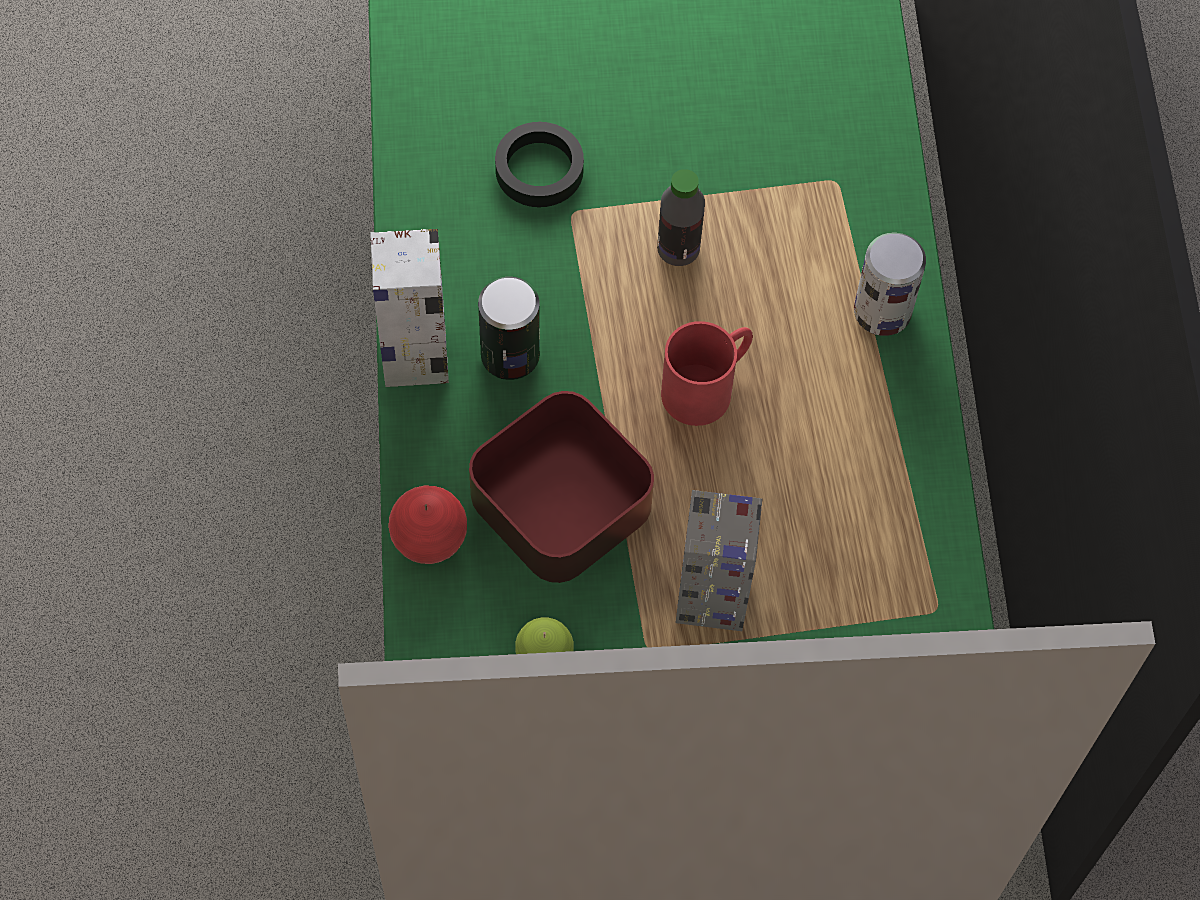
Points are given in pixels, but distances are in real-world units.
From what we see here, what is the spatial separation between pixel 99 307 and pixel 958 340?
132.3 centimetres

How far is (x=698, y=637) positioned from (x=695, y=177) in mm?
506

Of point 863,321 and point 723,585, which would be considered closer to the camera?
point 723,585

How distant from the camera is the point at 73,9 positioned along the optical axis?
387.5cm

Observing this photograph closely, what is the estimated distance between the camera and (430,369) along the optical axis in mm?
2594

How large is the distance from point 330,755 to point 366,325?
694 mm

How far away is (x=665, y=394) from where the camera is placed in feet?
8.502

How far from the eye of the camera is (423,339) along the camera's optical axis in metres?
2.533

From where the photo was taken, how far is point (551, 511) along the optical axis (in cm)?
255.4

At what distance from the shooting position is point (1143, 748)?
2733mm

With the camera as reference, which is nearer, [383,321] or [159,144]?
[383,321]

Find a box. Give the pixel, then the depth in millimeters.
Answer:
(718,560), 2344 millimeters

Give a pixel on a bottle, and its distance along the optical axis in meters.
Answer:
(681, 219), 2.612 meters

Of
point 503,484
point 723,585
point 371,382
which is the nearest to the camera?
point 723,585

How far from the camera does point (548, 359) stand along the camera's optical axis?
264.2 cm

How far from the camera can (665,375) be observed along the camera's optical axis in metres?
2.560

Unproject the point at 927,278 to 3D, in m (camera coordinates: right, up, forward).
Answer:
(0.375, 0.196, 2.700)

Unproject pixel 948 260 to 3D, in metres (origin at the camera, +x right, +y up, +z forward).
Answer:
(0.546, 0.297, 3.693)

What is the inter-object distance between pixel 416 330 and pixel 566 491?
0.789 ft
